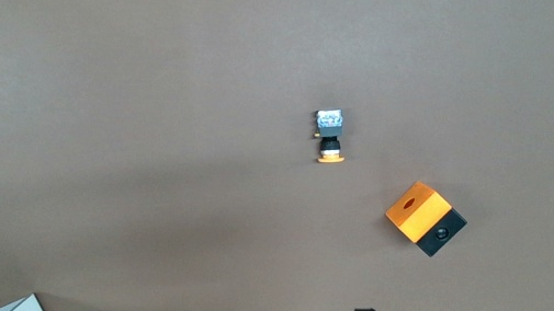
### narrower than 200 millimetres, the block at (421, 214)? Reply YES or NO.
YES

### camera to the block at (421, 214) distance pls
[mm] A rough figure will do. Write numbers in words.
five hundred eighty-one millimetres

